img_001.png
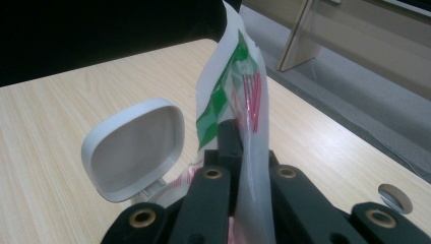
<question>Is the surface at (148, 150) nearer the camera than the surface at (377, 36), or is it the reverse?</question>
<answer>The surface at (148, 150).</answer>
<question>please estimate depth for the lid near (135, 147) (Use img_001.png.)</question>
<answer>15.6cm.</answer>
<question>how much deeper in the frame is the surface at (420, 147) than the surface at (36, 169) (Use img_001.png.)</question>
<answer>122.4cm.</answer>
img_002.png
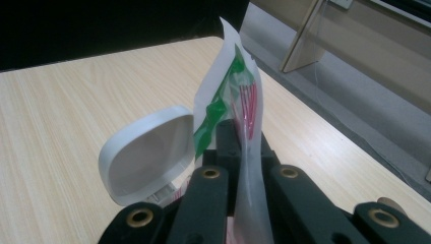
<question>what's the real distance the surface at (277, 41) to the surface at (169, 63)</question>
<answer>206.9cm.</answer>
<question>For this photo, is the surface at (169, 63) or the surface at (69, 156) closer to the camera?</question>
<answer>The surface at (69, 156).</answer>
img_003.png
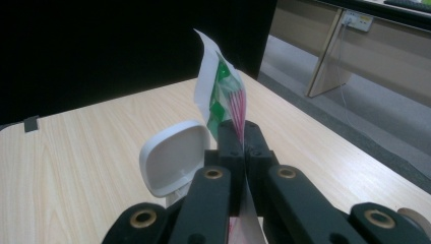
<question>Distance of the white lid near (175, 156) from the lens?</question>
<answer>21.8cm.</answer>
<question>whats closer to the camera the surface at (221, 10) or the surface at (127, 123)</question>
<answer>The surface at (127, 123).</answer>
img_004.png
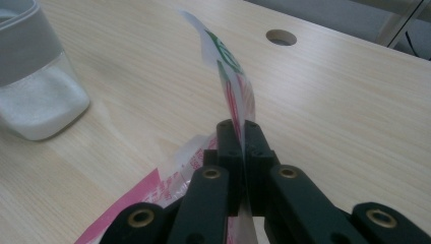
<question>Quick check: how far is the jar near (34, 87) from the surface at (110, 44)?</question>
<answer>16.5cm.</answer>
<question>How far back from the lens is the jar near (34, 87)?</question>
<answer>17.7cm.</answer>
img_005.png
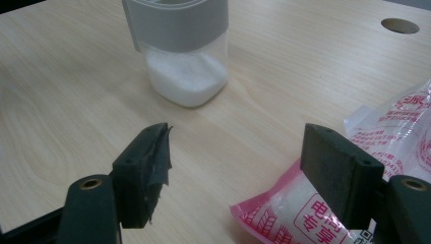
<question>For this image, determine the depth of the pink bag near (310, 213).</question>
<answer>12.4cm.</answer>
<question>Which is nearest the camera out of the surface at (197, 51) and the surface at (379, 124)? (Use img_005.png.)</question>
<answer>The surface at (379, 124).</answer>
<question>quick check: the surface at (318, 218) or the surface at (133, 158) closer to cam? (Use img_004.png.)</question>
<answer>The surface at (318, 218).</answer>
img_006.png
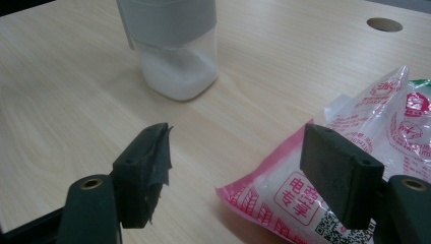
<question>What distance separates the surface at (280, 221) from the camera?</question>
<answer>13.6cm.</answer>
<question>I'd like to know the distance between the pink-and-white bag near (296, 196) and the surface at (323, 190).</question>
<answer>5.0cm.</answer>
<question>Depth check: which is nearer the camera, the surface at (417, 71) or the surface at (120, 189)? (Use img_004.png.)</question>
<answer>The surface at (120, 189).</answer>
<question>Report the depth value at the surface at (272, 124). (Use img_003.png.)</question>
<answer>50.7cm.</answer>
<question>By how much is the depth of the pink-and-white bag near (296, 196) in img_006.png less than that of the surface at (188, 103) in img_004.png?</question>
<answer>12.3cm.</answer>
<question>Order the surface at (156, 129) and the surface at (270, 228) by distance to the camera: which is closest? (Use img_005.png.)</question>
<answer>The surface at (156, 129).</answer>
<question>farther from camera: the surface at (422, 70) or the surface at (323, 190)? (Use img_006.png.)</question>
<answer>The surface at (422, 70).</answer>
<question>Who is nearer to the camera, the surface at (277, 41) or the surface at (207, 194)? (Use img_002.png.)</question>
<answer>The surface at (207, 194).</answer>
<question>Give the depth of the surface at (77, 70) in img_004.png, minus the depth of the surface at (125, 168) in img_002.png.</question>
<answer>13.8cm.</answer>
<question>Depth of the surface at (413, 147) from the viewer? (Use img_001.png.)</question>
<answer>150.1cm.</answer>
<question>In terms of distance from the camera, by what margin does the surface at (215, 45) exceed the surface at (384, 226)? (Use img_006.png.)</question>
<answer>16.9cm.</answer>
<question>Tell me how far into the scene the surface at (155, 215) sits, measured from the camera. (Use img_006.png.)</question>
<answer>16.3cm.</answer>
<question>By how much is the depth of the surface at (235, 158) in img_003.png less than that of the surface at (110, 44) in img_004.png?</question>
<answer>23.9cm.</answer>
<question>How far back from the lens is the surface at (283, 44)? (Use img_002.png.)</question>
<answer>225.1cm.</answer>
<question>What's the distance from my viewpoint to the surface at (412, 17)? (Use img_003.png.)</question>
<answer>86.0cm.</answer>
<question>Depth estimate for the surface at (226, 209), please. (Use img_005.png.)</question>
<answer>16.4cm.</answer>
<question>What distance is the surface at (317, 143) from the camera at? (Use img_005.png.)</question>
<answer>8.6cm.</answer>
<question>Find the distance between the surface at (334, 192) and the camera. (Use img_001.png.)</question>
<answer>33.2cm.</answer>
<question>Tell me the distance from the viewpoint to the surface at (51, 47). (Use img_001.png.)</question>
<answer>72.7cm.</answer>
